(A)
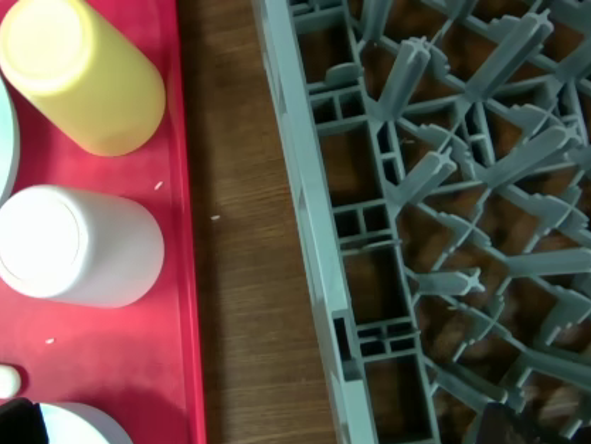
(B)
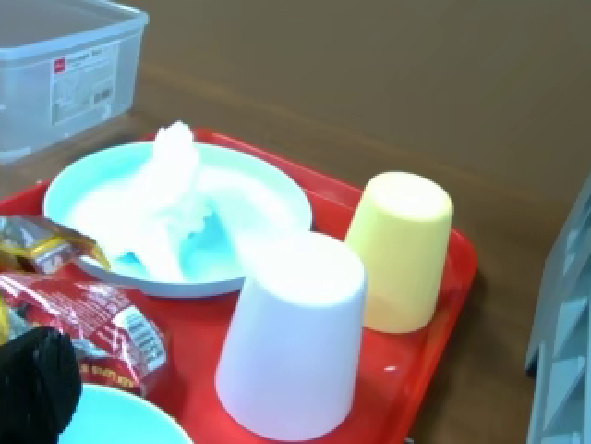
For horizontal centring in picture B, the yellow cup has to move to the left.
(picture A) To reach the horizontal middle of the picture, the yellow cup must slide right.
